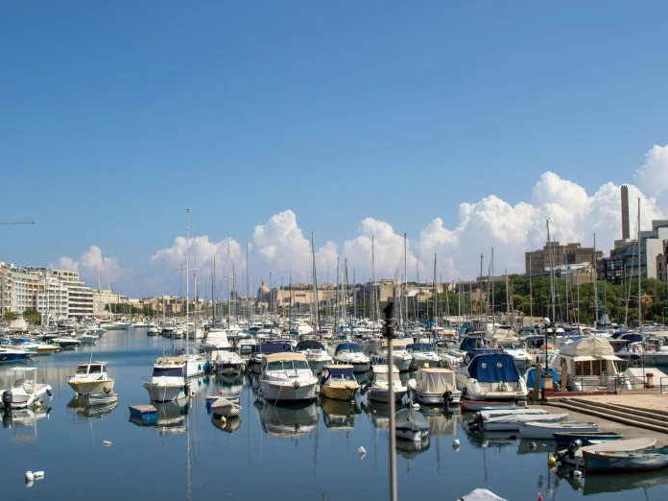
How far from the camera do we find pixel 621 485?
2542 cm

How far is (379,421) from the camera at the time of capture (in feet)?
135

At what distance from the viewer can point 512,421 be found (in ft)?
116

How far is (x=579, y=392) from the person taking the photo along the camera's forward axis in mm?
42412

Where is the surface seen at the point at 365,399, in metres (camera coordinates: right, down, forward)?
(2.17, 10.41, 50.19)

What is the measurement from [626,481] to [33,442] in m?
27.1

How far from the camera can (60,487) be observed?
26952 mm

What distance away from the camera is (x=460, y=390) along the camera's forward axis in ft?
151

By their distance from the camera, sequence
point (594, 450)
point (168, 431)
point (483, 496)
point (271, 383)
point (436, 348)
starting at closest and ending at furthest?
point (483, 496) → point (594, 450) → point (168, 431) → point (271, 383) → point (436, 348)

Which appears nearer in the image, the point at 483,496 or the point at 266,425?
the point at 483,496

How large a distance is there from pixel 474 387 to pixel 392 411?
1129 inches

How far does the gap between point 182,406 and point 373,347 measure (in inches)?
1387

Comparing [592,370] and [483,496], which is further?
[592,370]

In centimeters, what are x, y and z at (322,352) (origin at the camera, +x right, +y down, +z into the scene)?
(-104, 960, 6743)

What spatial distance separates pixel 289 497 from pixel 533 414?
15165 mm

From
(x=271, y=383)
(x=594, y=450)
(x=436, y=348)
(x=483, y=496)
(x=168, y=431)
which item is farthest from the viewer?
(x=436, y=348)

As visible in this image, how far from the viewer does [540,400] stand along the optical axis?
41686 millimetres

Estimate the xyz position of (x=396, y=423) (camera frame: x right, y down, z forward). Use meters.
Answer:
(2.97, 8.21, 34.11)

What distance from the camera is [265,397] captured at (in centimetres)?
4734

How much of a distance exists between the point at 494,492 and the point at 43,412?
30.8m

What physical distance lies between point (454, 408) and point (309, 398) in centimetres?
929

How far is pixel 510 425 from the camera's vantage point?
116ft

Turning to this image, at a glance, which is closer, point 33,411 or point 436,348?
point 33,411
